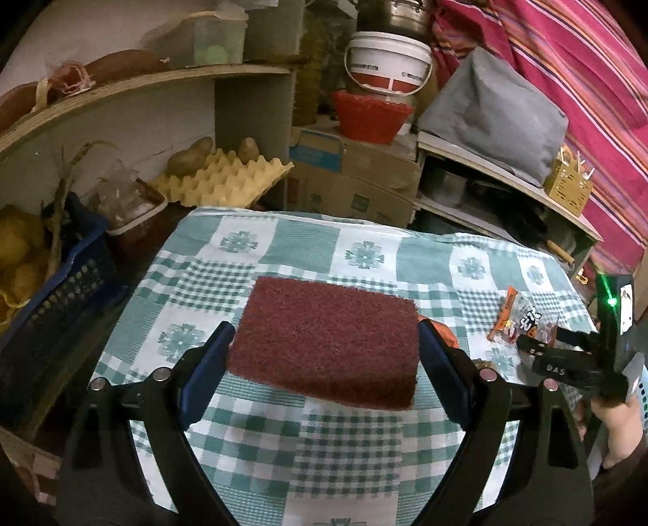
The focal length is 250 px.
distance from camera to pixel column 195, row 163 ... 53.1 centimeters.
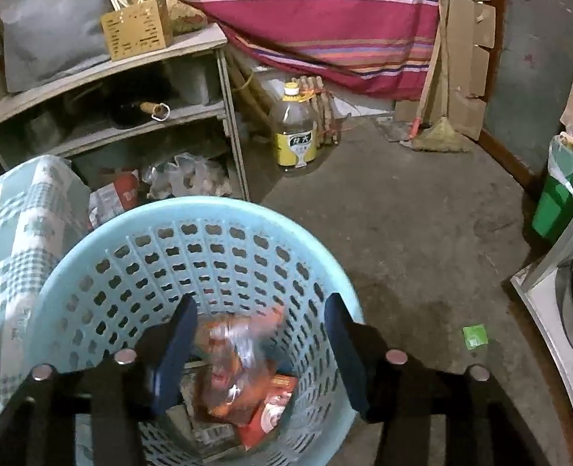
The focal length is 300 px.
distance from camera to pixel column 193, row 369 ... 31.3 centimeters.
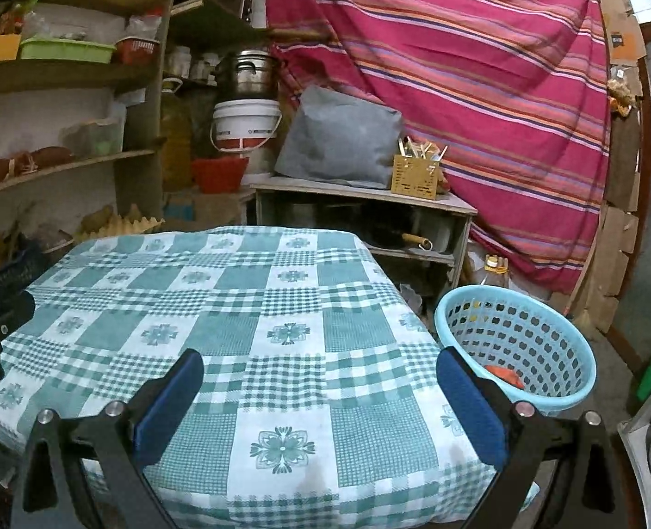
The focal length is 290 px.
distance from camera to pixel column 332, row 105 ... 92.3 centimeters.
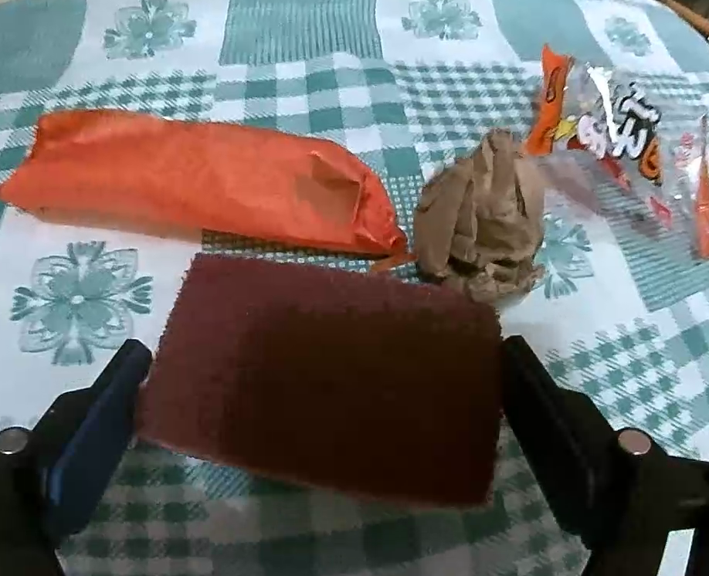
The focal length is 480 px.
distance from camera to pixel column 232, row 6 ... 21.0 centimeters.
